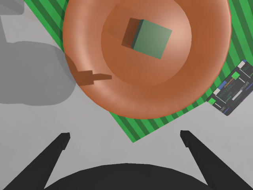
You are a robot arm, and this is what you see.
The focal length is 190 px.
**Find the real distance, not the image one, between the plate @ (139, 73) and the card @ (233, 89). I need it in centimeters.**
16.1 centimeters

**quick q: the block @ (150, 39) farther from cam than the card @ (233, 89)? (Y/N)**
N

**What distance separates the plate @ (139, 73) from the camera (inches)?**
11.4 inches

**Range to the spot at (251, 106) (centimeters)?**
32.7 centimeters

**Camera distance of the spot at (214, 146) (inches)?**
13.9 inches

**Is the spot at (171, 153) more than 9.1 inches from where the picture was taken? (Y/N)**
Y

